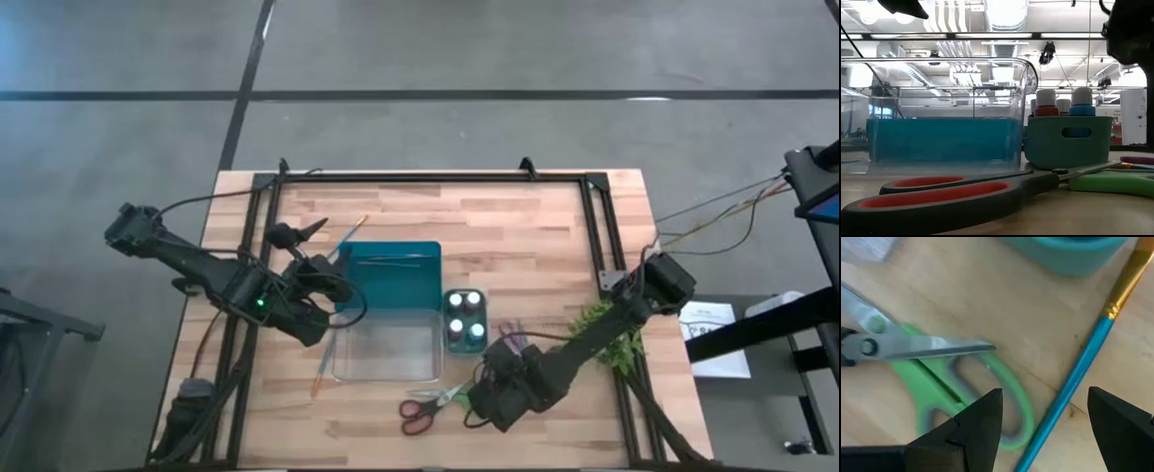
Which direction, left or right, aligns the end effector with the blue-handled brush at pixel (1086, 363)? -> Right.
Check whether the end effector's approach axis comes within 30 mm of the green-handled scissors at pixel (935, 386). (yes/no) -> No.
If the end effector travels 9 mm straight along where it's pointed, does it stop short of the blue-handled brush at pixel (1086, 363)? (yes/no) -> Yes.
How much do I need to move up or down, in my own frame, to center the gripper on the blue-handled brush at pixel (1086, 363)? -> Up 10 mm.
